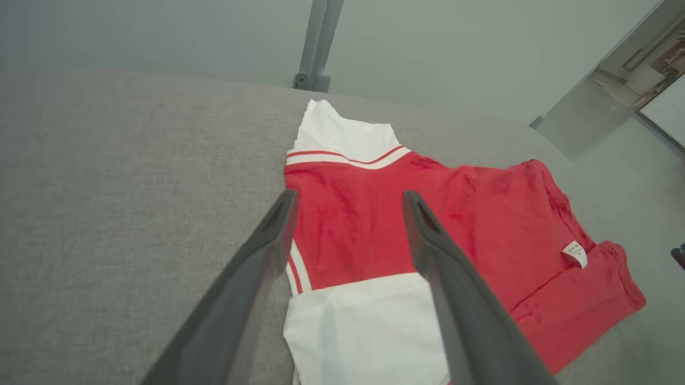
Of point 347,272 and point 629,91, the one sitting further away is point 629,91.
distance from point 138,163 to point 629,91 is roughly 5094 mm
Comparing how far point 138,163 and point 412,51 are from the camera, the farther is point 412,51.
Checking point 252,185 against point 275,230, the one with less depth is point 275,230.
